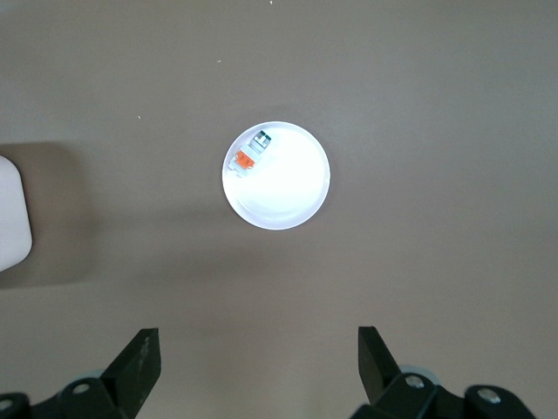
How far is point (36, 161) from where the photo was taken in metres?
0.590

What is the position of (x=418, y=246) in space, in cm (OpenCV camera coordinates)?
(25.2, 6.5, 61.5)

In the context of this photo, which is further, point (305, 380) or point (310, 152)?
point (305, 380)

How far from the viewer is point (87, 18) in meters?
0.558

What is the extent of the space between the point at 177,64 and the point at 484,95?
53.0 centimetres

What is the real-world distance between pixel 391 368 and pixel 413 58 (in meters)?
0.584

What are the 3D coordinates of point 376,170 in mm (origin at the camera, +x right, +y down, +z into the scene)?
(168, -71, 596)

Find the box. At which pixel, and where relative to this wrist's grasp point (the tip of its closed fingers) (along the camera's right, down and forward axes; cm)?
(13, 214), offset (-43.5, -5.4, 39.3)

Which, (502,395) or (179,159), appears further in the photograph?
(179,159)

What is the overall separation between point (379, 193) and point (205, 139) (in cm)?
32.2

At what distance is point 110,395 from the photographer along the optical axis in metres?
0.110

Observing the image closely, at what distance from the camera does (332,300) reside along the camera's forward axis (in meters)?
0.627

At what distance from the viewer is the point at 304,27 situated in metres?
0.563

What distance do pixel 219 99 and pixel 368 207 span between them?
32.2 centimetres

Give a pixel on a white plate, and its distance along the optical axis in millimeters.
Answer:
[288,195], 599 millimeters

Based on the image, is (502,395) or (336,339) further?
(336,339)

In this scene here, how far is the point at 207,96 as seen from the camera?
0.577 m

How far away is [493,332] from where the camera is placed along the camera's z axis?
0.638m

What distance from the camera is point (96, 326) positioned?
63.1cm
